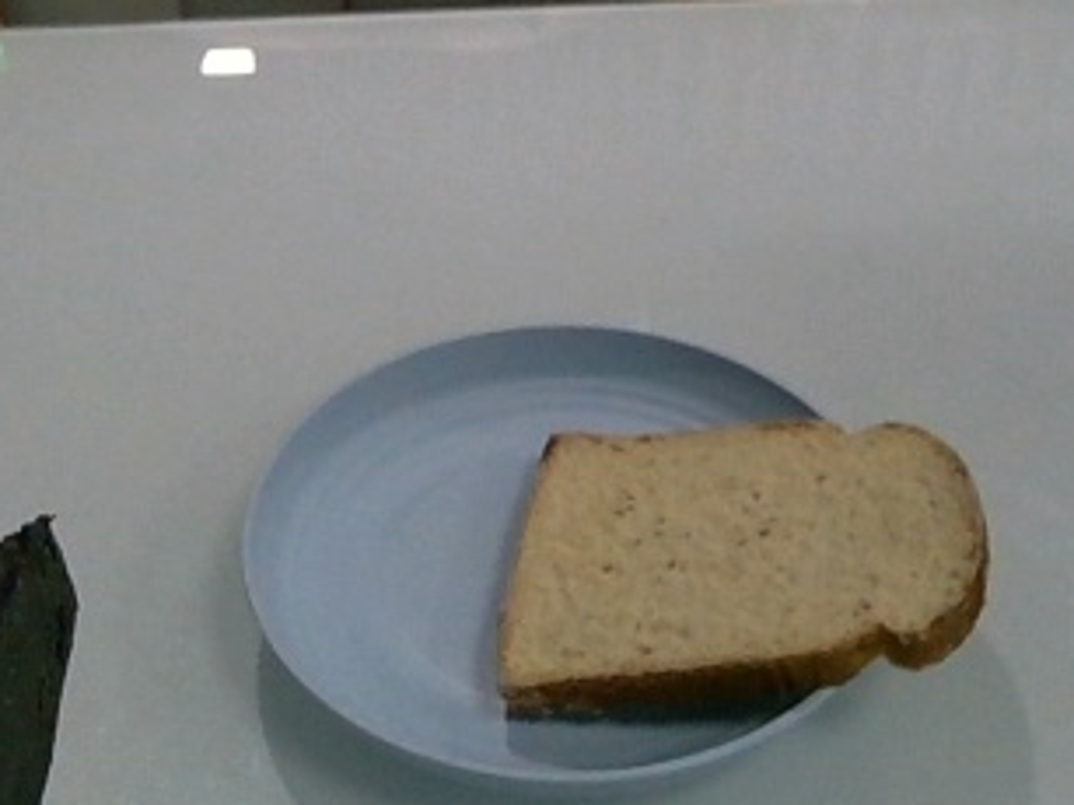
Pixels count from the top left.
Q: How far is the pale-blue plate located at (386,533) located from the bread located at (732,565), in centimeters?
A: about 11.8cm
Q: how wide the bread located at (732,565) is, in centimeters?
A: about 13.6cm
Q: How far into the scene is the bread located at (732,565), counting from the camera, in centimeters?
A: about 40.2cm
